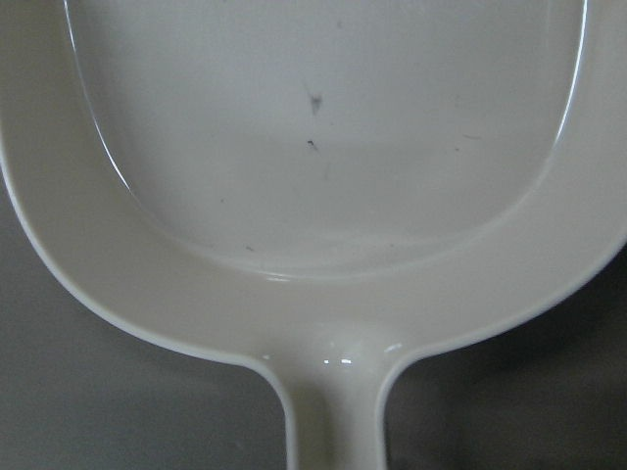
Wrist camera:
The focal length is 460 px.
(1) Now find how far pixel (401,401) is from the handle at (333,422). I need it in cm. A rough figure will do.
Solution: Looks like 5 centimeters.
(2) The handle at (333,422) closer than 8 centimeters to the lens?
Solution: no
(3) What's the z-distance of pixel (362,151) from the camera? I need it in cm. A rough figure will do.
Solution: Maybe 19 centimeters.
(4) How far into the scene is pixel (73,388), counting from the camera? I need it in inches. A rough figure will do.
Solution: Roughly 8 inches.
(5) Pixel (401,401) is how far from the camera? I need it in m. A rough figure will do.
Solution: 0.19 meters, roughly.
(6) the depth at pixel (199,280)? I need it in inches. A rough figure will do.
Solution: It's 7 inches away.
